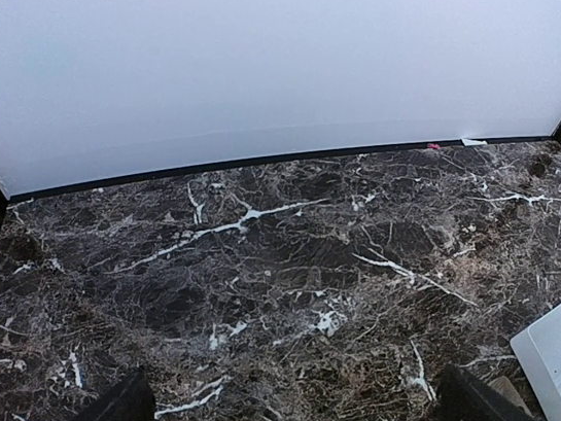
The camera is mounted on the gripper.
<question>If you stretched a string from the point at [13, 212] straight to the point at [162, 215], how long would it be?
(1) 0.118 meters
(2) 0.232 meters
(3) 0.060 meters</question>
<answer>2</answer>
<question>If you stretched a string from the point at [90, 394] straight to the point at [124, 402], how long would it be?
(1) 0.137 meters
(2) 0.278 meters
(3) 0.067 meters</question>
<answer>2</answer>
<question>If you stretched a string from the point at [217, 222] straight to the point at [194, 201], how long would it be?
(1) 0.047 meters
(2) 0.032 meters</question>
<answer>1</answer>
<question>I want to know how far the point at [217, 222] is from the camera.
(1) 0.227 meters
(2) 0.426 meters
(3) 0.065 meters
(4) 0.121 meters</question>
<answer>2</answer>
